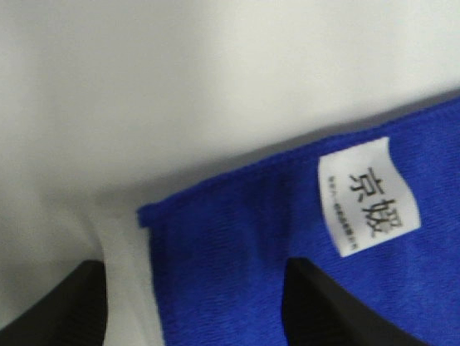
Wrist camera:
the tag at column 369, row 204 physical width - 2.7 cm
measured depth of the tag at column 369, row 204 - 13.1 cm
